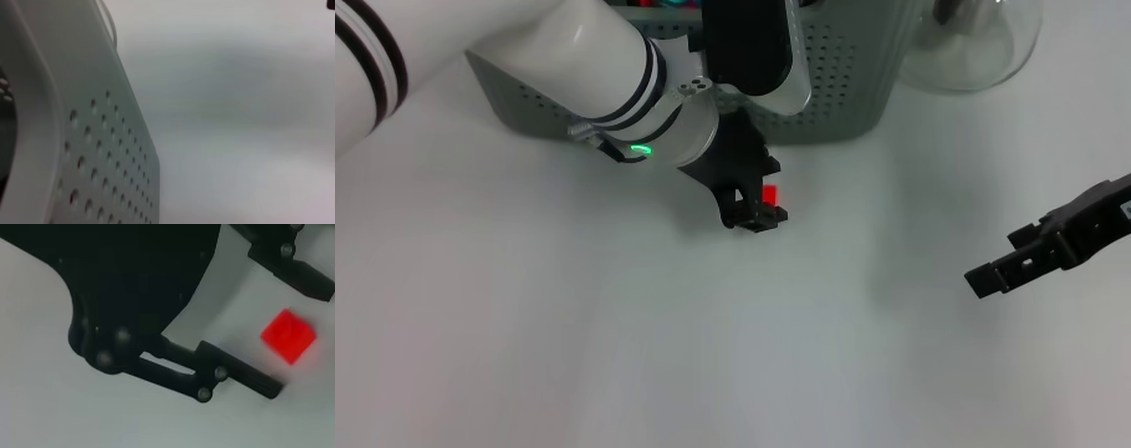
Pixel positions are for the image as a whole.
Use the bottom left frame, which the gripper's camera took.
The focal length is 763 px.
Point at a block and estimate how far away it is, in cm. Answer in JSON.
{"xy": [290, 336], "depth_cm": 30.3}
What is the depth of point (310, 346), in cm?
30.7
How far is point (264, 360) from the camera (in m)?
0.314
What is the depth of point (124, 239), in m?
0.217
